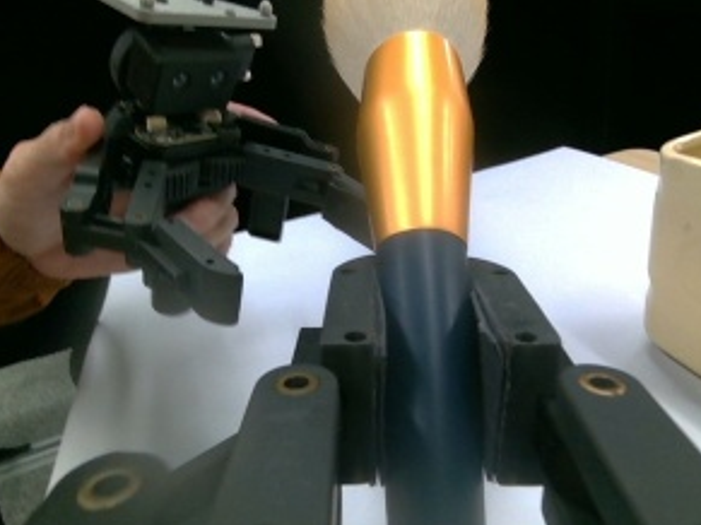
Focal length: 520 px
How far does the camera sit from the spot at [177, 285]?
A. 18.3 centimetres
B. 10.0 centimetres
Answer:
A
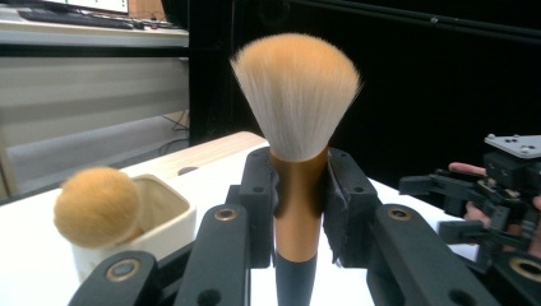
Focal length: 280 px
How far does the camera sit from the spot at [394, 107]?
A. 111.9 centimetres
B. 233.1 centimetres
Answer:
A
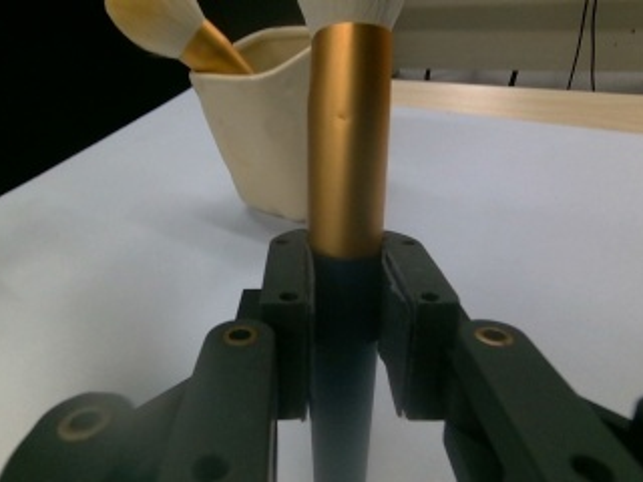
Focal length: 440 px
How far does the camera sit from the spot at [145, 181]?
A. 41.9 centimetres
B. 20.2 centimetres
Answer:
A
